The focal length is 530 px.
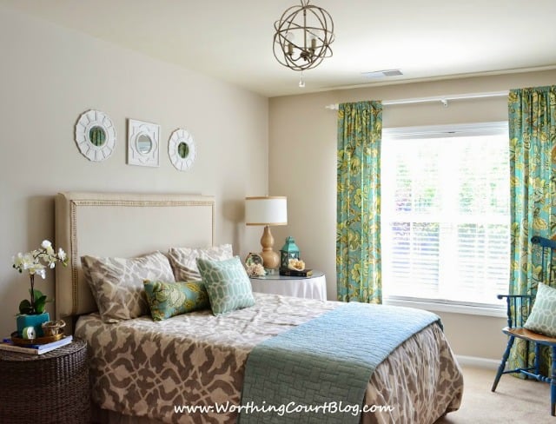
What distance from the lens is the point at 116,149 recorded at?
3.81 meters

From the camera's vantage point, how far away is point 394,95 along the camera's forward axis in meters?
4.92

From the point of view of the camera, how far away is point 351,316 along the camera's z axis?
11.1 feet

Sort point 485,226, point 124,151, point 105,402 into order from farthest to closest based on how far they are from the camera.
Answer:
point 485,226 → point 124,151 → point 105,402

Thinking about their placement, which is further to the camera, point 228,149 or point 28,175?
point 228,149

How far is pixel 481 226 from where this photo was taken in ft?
15.2

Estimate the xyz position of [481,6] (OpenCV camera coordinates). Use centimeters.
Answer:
(115, -116, 300)

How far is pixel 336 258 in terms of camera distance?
5.06 m

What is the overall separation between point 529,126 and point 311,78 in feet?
6.08

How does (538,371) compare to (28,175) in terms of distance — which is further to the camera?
(538,371)

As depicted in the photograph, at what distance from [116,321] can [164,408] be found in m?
0.64

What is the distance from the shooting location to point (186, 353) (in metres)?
2.86

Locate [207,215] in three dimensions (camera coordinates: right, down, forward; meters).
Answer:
(-0.61, 0.03, 4.55)

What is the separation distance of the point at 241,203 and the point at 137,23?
222 cm

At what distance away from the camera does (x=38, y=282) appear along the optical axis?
330 centimetres

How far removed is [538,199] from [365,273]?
158 cm

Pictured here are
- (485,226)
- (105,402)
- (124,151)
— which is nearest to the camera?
(105,402)

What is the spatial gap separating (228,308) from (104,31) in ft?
6.58

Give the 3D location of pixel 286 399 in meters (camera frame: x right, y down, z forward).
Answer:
(0.04, 0.90, 2.55)

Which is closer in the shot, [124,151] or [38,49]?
[38,49]

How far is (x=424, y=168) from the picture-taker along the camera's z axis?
15.9 ft

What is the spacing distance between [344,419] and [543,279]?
102 inches

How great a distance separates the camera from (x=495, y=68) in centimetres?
435
